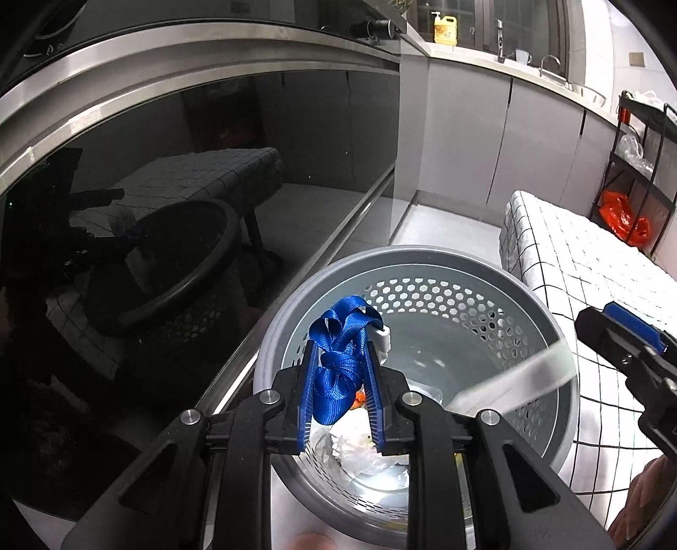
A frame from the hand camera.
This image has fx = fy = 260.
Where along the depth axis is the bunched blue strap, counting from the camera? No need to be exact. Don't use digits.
One hundred seventeen millimetres.
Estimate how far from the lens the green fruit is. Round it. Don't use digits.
No green fruit in this image.
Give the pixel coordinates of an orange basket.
Not found.
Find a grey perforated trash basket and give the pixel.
[546, 314]
